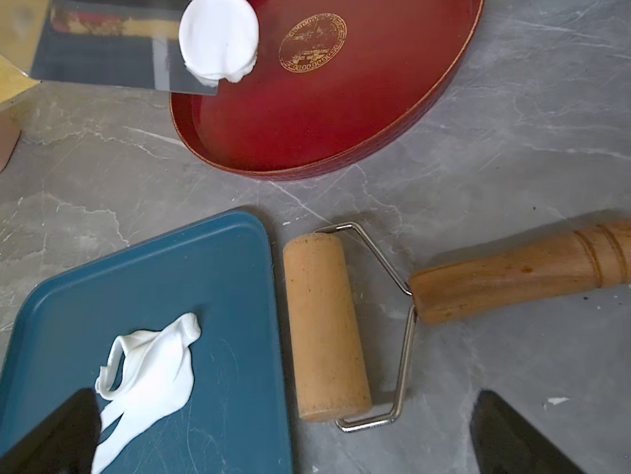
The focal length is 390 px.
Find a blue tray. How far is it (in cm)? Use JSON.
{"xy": [203, 473], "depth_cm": 24.0}
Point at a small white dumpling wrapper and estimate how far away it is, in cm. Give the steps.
Location: (218, 27)
Edges: (179, 37), (258, 37)
Apparent size = 258 - 179 = 79 px
Physical size ≈ 5.7 cm
Depth = focal length × physical size / apparent size = 390 × 5.7 / 79 = 28.1 cm
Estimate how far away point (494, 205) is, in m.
0.242
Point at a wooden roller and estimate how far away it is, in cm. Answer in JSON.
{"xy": [616, 253], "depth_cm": 18.3}
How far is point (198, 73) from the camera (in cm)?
27.6
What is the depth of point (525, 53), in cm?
27.9
